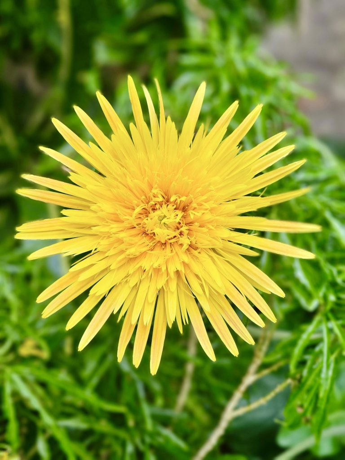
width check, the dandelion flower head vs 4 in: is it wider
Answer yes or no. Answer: no
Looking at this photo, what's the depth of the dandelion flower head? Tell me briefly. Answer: Depth: 3.5 in.
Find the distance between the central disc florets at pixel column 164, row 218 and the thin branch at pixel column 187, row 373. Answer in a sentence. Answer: It's about 2.0 in.
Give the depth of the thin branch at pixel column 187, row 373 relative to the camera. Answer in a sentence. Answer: I'd say 5.0 in.
